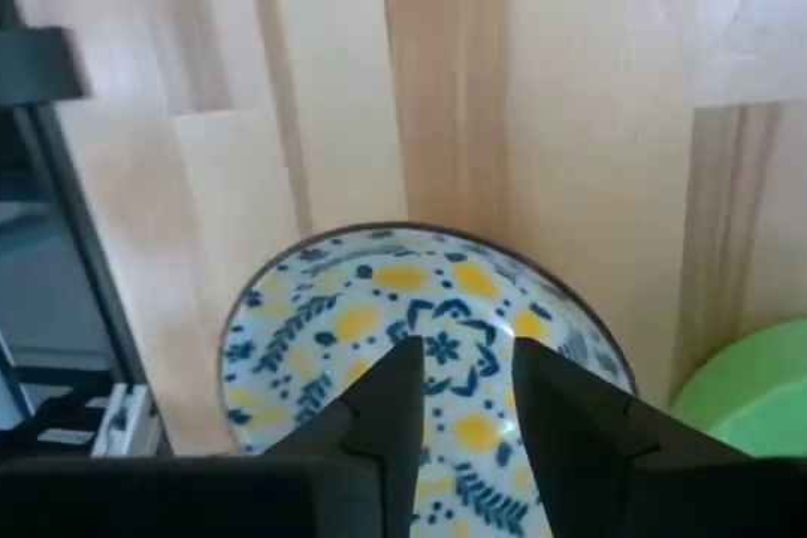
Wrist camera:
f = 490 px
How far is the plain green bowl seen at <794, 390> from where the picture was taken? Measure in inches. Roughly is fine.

5 in from the camera.

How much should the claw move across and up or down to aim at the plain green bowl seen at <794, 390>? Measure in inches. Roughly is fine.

Roughly 3 in right and 1 in down.

